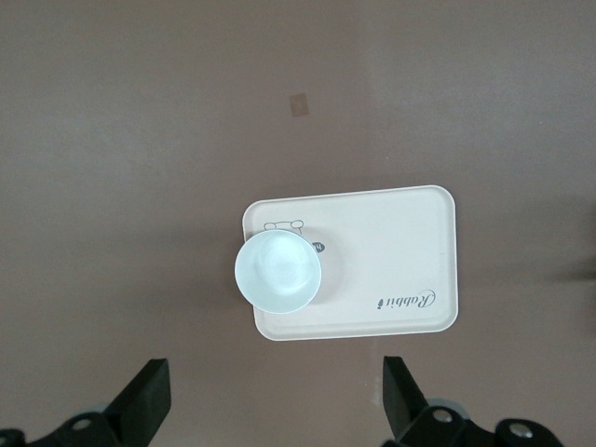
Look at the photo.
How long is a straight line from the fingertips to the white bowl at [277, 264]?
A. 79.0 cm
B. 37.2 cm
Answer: B
